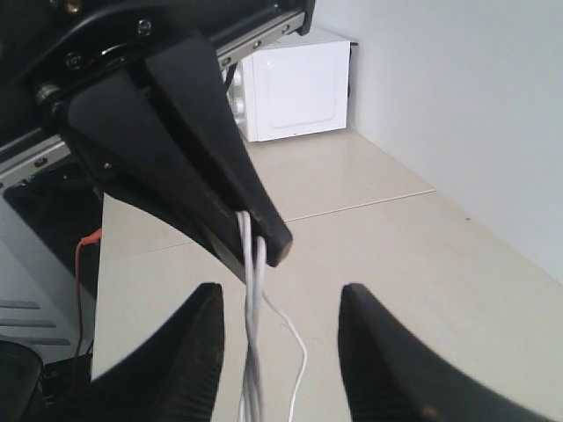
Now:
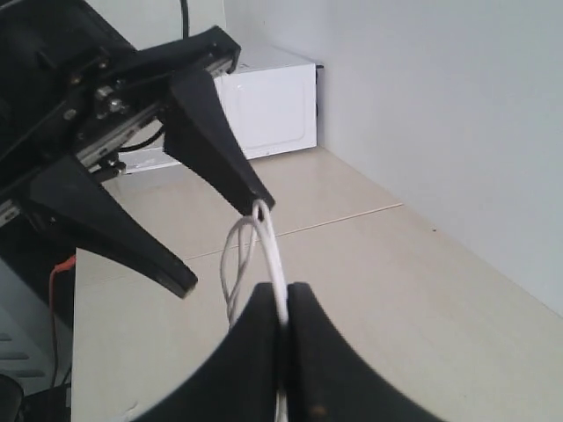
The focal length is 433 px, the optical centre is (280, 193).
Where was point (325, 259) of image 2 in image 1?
[352, 244]
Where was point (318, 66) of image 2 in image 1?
[352, 43]
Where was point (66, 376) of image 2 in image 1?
[90, 346]
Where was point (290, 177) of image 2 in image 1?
[318, 158]
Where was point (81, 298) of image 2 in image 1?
[105, 271]
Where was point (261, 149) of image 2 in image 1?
[289, 129]
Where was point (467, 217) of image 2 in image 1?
[505, 206]
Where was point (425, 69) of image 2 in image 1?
[468, 46]
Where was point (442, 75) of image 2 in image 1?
[487, 53]
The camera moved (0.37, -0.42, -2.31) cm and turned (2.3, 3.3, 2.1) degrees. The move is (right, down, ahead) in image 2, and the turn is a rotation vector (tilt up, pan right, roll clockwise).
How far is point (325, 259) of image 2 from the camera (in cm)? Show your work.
Same point in image 1: (352, 244)
Lens distortion: small
With the camera's turn undone = (352, 244) rotated by (-2.3, -3.3, -2.1) degrees = (329, 259)
Shift in x = 329 - 325 = 4 px, too small to triangulate
Depth ≈ 80.0 cm
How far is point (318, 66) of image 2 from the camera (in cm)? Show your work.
Same point in image 1: (352, 43)
Lens distortion: small
With the camera's turn undone = (352, 43) rotated by (-2.3, -3.3, -2.1) degrees = (321, 61)
Shift in y = 61 - 66 = -5 px, too small to triangulate
Depth ≈ 117.6 cm
